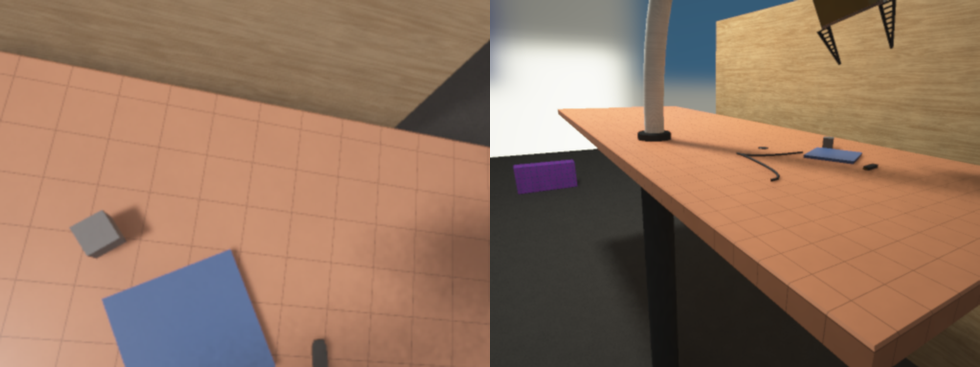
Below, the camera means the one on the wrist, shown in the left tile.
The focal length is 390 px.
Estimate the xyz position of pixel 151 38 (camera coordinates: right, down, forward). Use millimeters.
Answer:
(-175, -286, 842)

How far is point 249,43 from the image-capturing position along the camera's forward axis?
791 mm

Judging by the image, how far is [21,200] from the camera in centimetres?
35.3

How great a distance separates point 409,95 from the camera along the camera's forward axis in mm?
856

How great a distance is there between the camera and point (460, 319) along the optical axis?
1.132ft

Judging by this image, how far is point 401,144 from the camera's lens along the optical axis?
0.389m

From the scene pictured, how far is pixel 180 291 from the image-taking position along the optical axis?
1.093 feet

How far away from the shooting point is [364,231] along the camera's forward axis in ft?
1.190

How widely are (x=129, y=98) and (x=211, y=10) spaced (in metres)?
0.412

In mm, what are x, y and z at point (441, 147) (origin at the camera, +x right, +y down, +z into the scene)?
(210, -39, 392)

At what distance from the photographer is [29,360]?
32.1 cm

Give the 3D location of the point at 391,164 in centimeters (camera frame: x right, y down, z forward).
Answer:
(15.1, -2.0, 38.3)

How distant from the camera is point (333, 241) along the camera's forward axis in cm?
35.8

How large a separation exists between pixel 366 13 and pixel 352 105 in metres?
0.317
